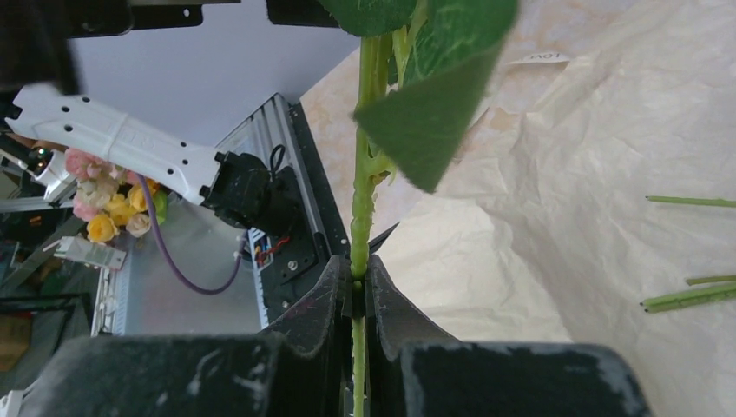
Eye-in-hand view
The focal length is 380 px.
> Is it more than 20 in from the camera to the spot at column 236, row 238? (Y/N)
Y.
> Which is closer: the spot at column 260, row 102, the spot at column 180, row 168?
The spot at column 180, row 168.
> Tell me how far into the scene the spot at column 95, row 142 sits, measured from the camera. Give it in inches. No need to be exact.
The camera is 16 in from the spot at column 95, row 142.
